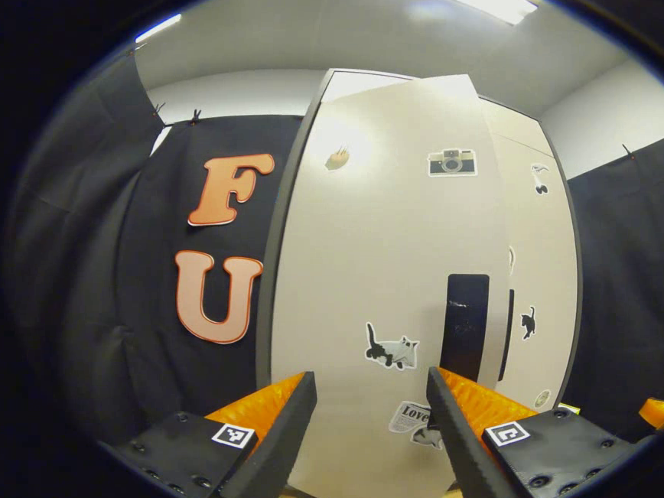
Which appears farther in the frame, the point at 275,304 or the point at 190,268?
the point at 190,268

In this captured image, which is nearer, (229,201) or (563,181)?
(563,181)

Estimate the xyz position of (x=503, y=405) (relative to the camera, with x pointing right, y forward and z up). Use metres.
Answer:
(0.076, 0.069, -0.083)

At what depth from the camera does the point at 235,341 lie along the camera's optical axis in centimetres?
68.9

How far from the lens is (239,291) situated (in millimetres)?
715

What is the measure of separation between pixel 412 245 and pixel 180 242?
774 mm

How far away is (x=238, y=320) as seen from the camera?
0.70 metres

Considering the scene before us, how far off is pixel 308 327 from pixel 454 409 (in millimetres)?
182

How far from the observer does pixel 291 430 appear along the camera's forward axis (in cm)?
8.2

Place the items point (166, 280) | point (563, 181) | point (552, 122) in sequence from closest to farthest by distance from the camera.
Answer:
point (563, 181)
point (166, 280)
point (552, 122)

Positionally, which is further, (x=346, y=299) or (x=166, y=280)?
(x=166, y=280)

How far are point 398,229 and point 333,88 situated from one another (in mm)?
345

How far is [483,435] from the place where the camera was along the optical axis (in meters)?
0.05

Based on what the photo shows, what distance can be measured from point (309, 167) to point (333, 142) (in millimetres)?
53

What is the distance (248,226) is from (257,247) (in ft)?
0.29

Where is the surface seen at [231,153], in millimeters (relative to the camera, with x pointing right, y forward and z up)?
(-395, 813, 411)

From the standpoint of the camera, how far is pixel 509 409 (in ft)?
0.21

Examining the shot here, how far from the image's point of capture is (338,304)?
0.24 m

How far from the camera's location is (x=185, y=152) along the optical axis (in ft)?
2.57

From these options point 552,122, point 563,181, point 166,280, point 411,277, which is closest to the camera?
point 411,277

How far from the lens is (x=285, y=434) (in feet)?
0.25

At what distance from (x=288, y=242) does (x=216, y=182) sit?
67.3 centimetres

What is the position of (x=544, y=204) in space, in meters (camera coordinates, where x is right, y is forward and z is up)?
(0.353, 0.293, 0.095)
